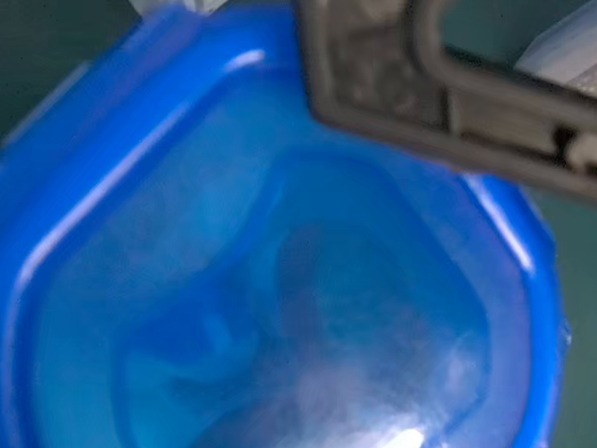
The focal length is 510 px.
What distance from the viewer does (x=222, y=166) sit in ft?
0.227

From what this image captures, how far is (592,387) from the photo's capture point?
0.924ft

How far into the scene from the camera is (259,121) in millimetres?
70

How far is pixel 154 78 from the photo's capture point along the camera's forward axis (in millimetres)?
69

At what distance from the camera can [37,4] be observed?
198 mm

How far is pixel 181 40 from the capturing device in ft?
0.230
